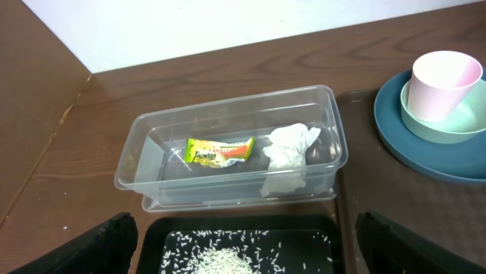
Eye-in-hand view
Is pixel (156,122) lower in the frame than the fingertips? No.
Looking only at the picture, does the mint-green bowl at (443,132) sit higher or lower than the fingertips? The mint-green bowl at (443,132) is higher in the picture.
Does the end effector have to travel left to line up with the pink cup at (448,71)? No.
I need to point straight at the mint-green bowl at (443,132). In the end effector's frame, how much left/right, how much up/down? To line the gripper up with the mint-green bowl at (443,132) in its own frame, it should move 10.5 inches right and 2.6 inches down.
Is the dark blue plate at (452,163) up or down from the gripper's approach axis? In the gripper's frame, the vertical direction toward the dark blue plate at (452,163) is down.
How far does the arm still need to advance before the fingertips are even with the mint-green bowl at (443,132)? Still 9.0 inches.
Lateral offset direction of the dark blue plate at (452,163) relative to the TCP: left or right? I'd say right.
